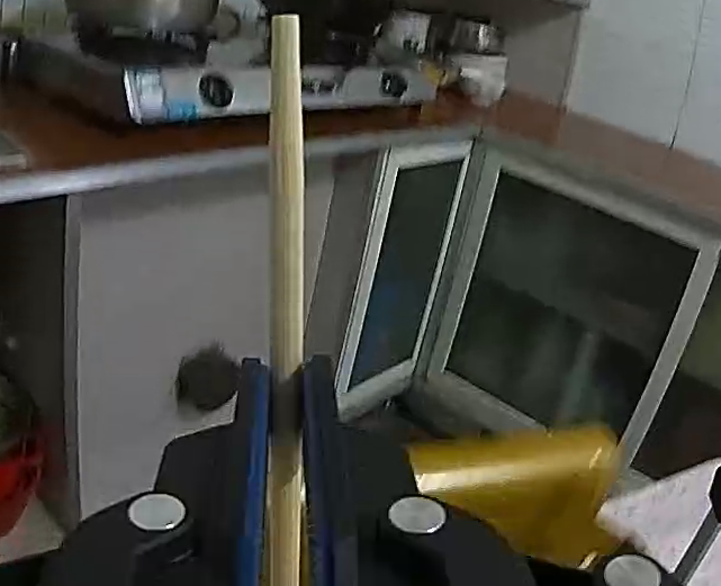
The spot at (51, 90) sits 96 cm from the camera.
The spot at (531, 291) sits 146 cm from the camera.
The spot at (538, 246) sits 142 cm from the camera.
The spot at (178, 339) sits 108 cm from the camera.
